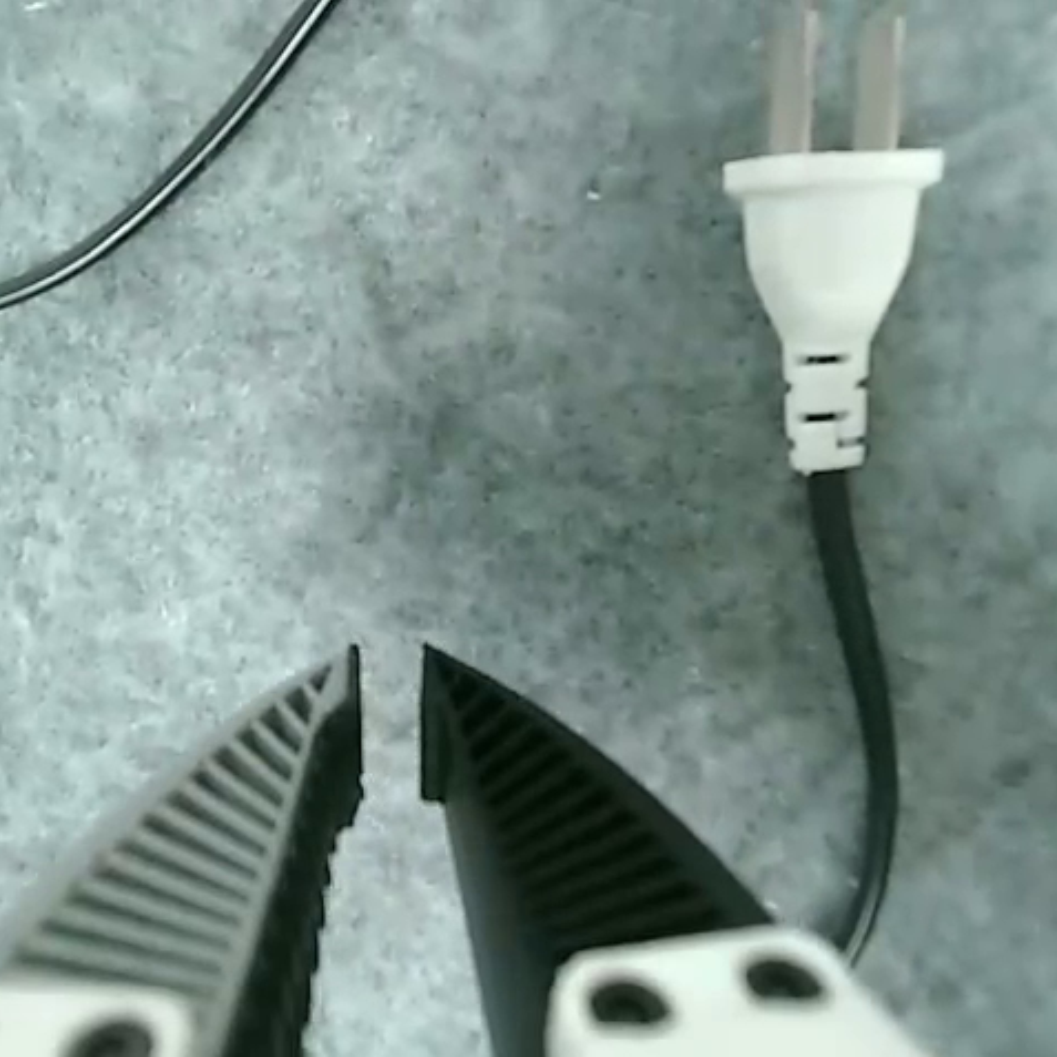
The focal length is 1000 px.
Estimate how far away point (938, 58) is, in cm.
12.5
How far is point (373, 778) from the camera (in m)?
0.154
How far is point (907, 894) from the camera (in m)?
0.133
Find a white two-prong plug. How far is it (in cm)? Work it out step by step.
Position in the image: (827, 216)
Edge pixels: (741, 203), (912, 250)
Size in the image = √((912 − 741)² + (250 − 203)²) = 177 px
Physical size ≈ 2.1 cm
Distance from the camera = focal length × physical size / size in the image = 1000 × 2.1 / 177 = 11.9 cm
